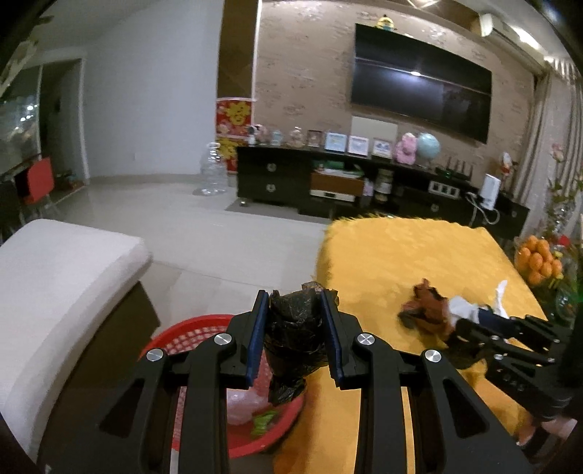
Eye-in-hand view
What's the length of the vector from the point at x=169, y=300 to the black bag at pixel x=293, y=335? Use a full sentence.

The segment joining the point at x=169, y=300 and the black bag at pixel x=293, y=335 has a length of 88.0 centimetres.

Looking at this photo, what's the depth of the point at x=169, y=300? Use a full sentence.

The z-distance from the camera to the point at x=169, y=300 is 80.5 centimetres.

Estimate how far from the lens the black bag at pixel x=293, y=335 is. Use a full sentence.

The black bag at pixel x=293, y=335 has a depth from the camera of 10.6 centimetres.

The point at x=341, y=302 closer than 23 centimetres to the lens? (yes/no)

no

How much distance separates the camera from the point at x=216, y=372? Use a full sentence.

From the viewpoint of this photo, the point at x=216, y=372 is 6.1 centimetres away.

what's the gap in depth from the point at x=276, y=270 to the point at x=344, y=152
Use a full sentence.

The difference in camera distance, the point at x=344, y=152 minus the point at x=276, y=270, is 29.8 centimetres.

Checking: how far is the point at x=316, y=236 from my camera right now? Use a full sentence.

The distance between the lens and the point at x=316, y=236 is 129.5 centimetres.

